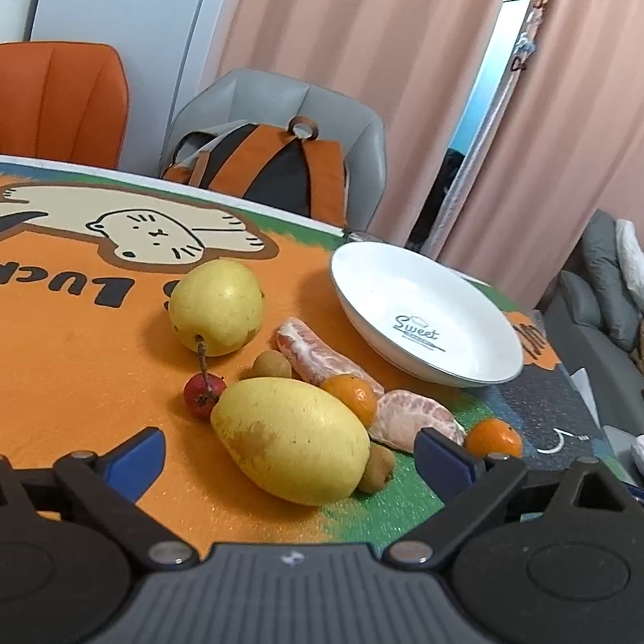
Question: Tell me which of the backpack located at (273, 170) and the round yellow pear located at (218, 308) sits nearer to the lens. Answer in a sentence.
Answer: The nearer to the camera, of the backpack located at (273, 170) and the round yellow pear located at (218, 308), is the round yellow pear.

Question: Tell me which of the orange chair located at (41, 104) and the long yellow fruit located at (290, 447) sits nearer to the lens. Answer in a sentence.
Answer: The nearer to the camera, of the orange chair located at (41, 104) and the long yellow fruit located at (290, 447), is the long yellow fruit.

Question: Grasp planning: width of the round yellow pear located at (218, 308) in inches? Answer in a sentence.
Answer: The round yellow pear located at (218, 308) is roughly 2.5 in across.

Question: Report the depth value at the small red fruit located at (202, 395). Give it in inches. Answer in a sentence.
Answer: The camera sees the small red fruit located at (202, 395) at a depth of 8.9 in.

